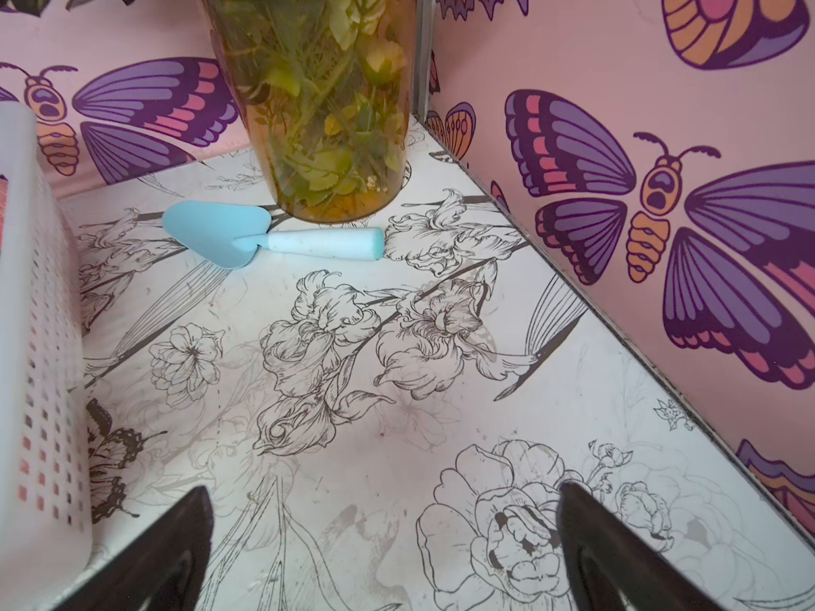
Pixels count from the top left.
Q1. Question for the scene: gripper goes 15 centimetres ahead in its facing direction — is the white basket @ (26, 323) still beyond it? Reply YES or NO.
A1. NO

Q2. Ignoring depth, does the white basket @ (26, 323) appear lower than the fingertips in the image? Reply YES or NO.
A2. NO

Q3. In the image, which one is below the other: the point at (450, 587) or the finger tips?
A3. the point at (450, 587)

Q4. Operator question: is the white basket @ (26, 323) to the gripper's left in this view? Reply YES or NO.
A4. YES

